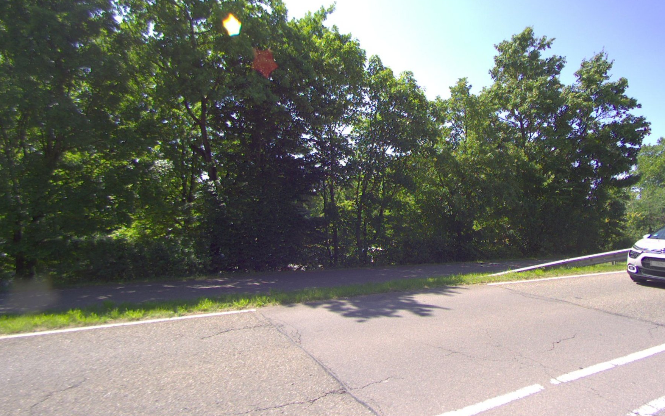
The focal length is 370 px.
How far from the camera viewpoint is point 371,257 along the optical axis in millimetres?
14612

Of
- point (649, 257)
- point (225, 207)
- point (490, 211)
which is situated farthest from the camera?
point (490, 211)

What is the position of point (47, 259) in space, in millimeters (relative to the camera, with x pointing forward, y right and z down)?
(10986, -8149, 1421)

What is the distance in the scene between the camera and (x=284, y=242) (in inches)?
486

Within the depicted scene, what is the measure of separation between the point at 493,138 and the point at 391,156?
546cm

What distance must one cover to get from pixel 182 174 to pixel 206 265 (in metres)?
8.15

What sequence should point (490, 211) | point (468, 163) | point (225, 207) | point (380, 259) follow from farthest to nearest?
point (490, 211)
point (468, 163)
point (380, 259)
point (225, 207)

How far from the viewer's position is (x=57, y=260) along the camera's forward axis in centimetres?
1021

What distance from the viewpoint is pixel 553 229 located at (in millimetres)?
18949

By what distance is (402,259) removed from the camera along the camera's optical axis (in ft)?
49.5

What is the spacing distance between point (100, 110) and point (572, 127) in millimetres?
19065

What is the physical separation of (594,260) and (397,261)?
256 inches

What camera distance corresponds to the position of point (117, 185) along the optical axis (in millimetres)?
10248

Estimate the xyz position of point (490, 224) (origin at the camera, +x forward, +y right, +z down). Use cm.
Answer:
(1884, 811, 82)

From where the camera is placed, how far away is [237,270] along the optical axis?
1151 centimetres

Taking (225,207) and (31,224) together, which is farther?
(225,207)

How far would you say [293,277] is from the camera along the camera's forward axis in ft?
33.1

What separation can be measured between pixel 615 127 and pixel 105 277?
21078 millimetres

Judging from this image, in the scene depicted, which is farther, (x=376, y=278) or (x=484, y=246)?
(x=484, y=246)

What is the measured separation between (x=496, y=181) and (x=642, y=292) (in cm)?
1000

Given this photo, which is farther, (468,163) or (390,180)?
(468,163)

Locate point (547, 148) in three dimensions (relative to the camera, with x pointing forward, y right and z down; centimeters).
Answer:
(1994, 1170, -310)

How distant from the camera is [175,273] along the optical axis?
10.8m
